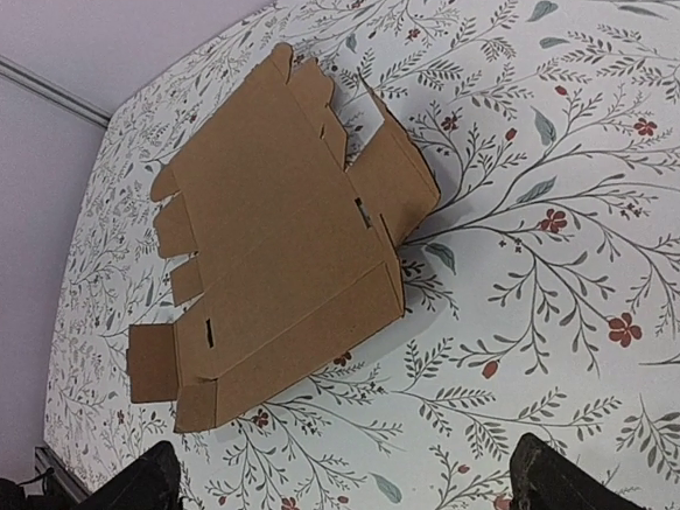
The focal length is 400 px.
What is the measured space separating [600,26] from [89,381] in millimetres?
709

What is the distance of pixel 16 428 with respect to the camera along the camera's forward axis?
547 millimetres

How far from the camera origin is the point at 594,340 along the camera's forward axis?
18.1 centimetres

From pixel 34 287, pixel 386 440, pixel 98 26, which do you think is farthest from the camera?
pixel 34 287

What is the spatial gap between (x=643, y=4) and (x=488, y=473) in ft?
1.15

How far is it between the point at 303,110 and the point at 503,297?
24.3 cm

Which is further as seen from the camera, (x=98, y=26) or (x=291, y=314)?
(x=98, y=26)

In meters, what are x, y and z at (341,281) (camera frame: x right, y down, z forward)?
(0.001, 0.018, 0.272)

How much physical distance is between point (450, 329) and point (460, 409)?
0.05 meters

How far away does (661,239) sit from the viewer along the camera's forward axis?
171 millimetres

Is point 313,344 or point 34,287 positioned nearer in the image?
point 313,344

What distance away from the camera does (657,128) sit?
18.4cm

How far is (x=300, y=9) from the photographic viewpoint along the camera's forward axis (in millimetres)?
437

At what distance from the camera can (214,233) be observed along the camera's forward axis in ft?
1.26

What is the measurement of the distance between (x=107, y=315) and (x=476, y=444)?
492 millimetres

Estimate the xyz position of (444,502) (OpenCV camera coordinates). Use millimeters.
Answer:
(62, 145, 198)

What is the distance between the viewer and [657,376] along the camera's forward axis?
0.509ft

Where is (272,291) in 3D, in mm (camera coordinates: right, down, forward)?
(-53, 28, 311)

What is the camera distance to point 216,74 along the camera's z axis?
501 mm

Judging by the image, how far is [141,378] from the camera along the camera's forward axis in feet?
1.07

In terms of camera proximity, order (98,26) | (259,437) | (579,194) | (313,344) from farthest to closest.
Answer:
(98,26), (259,437), (313,344), (579,194)

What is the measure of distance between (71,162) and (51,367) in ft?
1.42

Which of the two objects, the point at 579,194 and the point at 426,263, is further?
the point at 426,263
